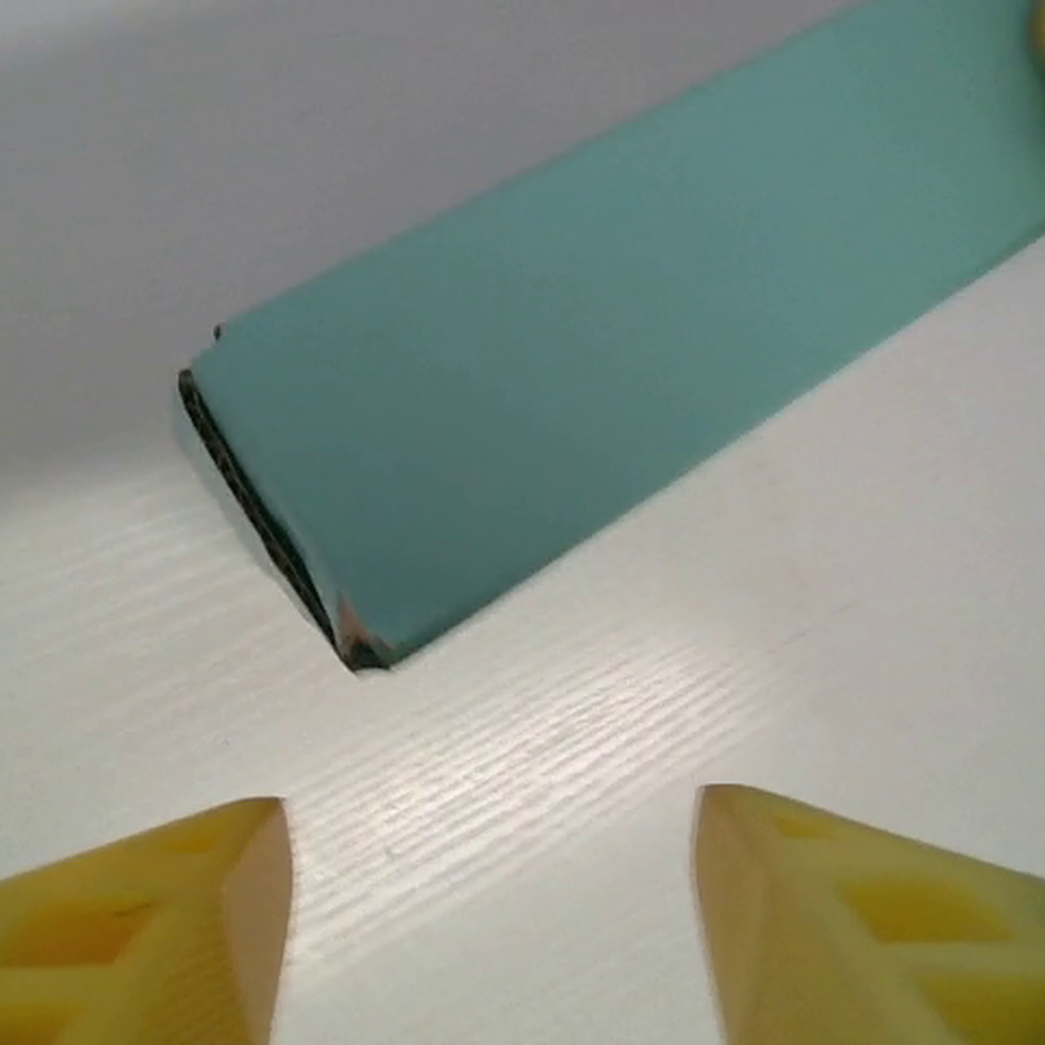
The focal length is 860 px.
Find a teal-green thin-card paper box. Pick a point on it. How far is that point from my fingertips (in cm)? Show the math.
Where the fingertips would meet: at (480, 839), depth: about 9.3 cm
Teal-green thin-card paper box: at (449, 408), depth: about 9.2 cm
Ahead = object depth - fingertip depth = 9.2 - 9.3 = -0.1 cm
Right of the fingertips: about -0.3 cm
Down from the fingertips: about -4.7 cm
Total distance = sqrt(ahead^2 + right^2 + down^2) = sqrt((-0.1)^2 + (-0.3)^2 + (-4.7)^2) = 4.7 cm
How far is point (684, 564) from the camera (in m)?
0.238
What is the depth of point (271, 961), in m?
0.087
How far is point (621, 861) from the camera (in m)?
0.235
